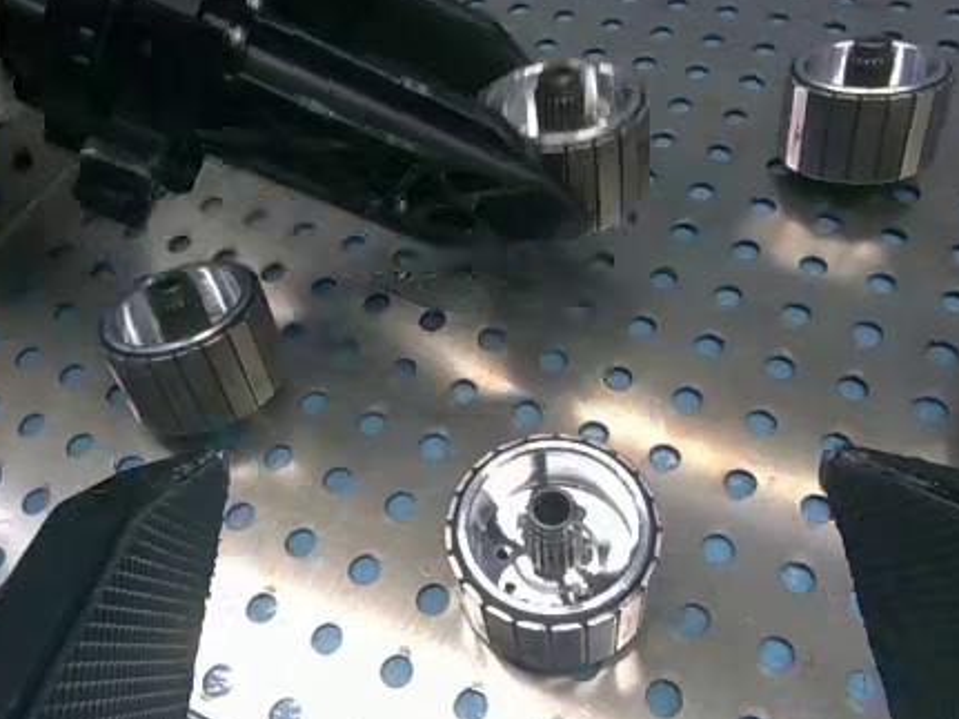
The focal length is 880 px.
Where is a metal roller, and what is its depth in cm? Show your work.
Position in the image: (192, 339)
Edge pixels: (114, 375), (272, 322)
Apparent span = √((272 − 114)² + (375 − 322)²) = 167 px
True span ≈ 3.5 cm
Depth = focal length × true span / apparent span = 880 × 3.5 / 167 = 18.4 cm
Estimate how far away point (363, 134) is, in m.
0.16
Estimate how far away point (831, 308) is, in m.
0.20
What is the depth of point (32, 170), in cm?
25.7
